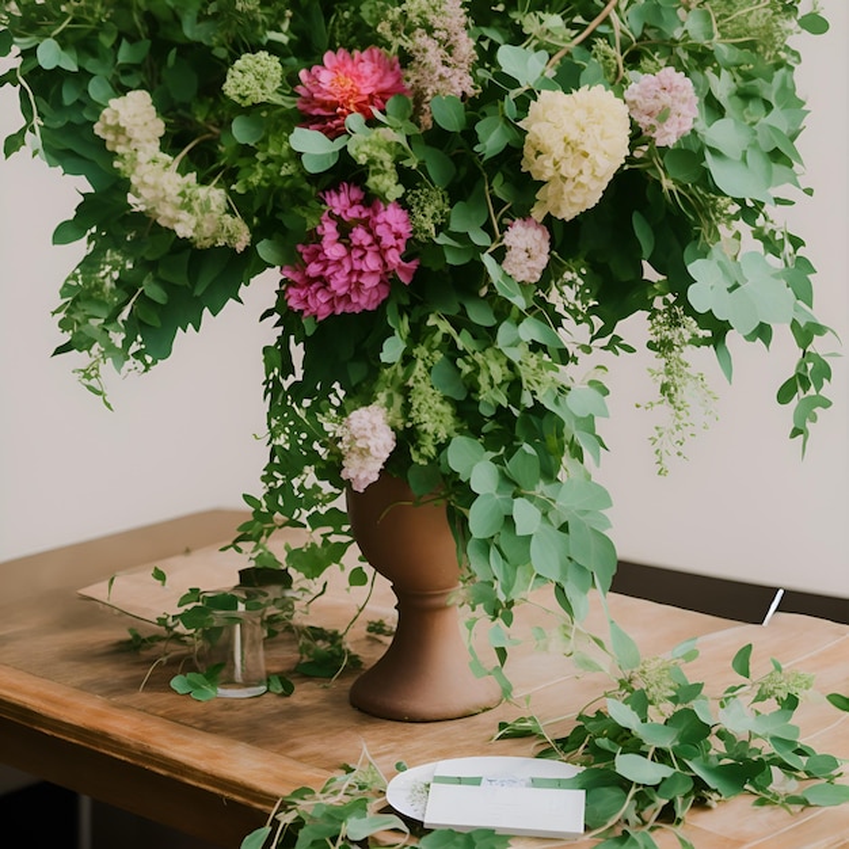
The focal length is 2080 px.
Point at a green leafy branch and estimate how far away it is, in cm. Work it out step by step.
Location: (688, 749)
Edges: (498, 735), (848, 705)
Size in pixels = sqrt((848 - 498)**2 + (735 - 705)**2) = 351 px
Real size ~ 35.3 cm
Depth = focal length * real size / size in pixels = 2080 * 35.3 / 351 = 209.2 cm
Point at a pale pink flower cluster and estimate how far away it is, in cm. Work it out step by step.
Location: (164, 178)
Edges: (106, 107), (236, 250)
Size in pixels = sqrt((236 - 106)**2 + (250 - 107)**2) = 193 px
Real size ~ 19.7 cm
Depth = focal length * real size / size in pixels = 2080 * 19.7 / 193 = 212.3 cm
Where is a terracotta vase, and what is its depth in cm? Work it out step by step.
Location: (421, 610)
Edges: (391, 478), (434, 719)
Size in pixels = sqrt((434 - 391)**2 + (719 - 478)**2) = 245 px
Real size ~ 27.3 cm
Depth = focal length * real size / size in pixels = 2080 * 27.3 / 245 = 231.8 cm
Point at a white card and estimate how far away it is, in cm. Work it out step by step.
Location: (503, 803)
Edges: (427, 795), (582, 813)
Size in pixels = sqrt((582 - 427)**2 + (813 - 795)**2) = 156 px
Real size ~ 15.0 cm
Depth = focal length * real size / size in pixels = 2080 * 15.0 / 156 = 200.0 cm
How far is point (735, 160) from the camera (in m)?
2.099
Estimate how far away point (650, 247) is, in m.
2.137
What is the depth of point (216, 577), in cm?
294.2
